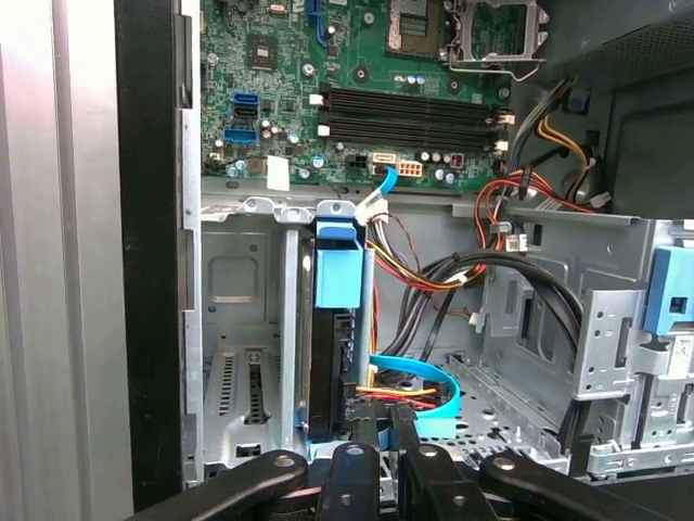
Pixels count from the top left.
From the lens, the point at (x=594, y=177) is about 389 mm away.
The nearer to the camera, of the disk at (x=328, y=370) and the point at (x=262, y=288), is the disk at (x=328, y=370).
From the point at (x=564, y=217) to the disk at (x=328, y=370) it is 192 mm.
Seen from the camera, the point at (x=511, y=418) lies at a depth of 290 mm.
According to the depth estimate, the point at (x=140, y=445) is 172 mm from the camera.
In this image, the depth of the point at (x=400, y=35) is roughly 325 mm.
